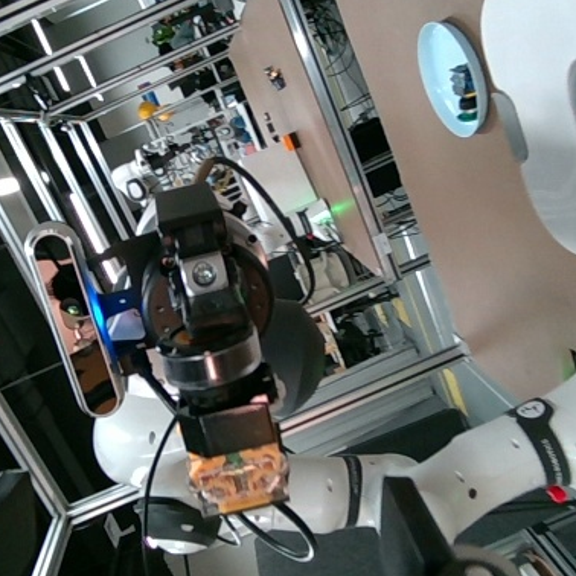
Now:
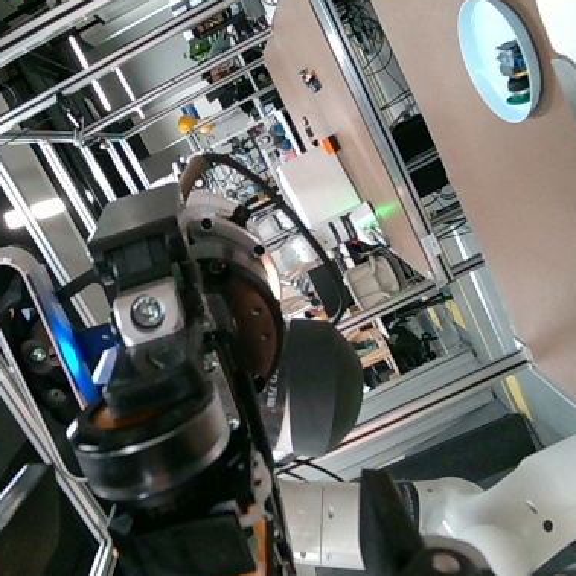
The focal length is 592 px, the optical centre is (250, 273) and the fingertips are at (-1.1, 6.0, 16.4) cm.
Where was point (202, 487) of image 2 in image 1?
[244, 386]
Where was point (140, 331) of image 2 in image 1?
[199, 286]
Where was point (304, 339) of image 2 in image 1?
[280, 315]
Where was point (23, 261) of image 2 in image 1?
[65, 232]
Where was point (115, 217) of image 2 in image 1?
[174, 205]
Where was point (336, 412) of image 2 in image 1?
[302, 379]
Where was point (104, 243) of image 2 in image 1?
[170, 224]
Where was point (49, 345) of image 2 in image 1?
[83, 303]
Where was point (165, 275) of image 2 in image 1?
[214, 249]
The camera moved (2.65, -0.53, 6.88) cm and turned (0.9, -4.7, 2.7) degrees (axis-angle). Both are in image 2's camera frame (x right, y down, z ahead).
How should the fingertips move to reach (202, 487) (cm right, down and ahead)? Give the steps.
Match in image 1: (244, 386)
Lens distortion: small
Corrected for the turn = (244, 386) rotated by (-0.9, 4.7, -2.7) degrees = (298, 395)
Shift in x = 298 - 202 = 96 px
Pixels from centre = 298 - 250 = 48 px
Depth = (focal length · move right - pixels from centre · move ahead) / shift = (592 · 2.65 - 48 · 6.88) / 96 = (1568.8 - 330.24) / 96 = 1238.56 / 96 = 12.9 cm
Right of the camera = (x - centre x) · depth / focal length = (202 - 250) · 12.9 / 592 = -1.0 cm
Down from the camera = (y - centre y) · depth / focal length = (487 - 273) · 12.9 / 592 = 4.7 cm
Offset = (right, down, depth) - fingertips = (-1.0, 4.7, 12.9) - (-1.1, 6.0, 16.4) = (0.1, -1.3, -3.5) cm
Between the fingers? maybe
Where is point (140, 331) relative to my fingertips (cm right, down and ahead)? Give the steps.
Match in image 1: (199, 286)
Lens distortion: small
Corrected for the turn = (199, 286) rotated by (-0.9, 4.7, -2.7) degrees = (249, 296)
Shift in x = 249 - 140 = 109 px
Pixels from centre = 249 - 250 = -1 px
Depth = (focal length · move right - pixels from centre · move ahead) / shift = (592 · 2.65 - (-1) · 6.88) / 109 = (1568.8 - (-6.88)) / 109 = 1575.68 / 109 = 14.5 cm
Right of the camera = (x - centre x) · depth / focal length = (140 - 250) · 14.5 / 592 = -2.7 cm
Down from the camera = (y - centre y) · depth / focal length = (331 - 273) · 14.5 / 592 = 1.4 cm
Offset = (right, down, depth) - fingertips = (-2.7, 1.4, 14.5) - (-1.1, 6.0, 16.4) = (-1.6, -4.6, -1.9) cm
Between the fingers? no
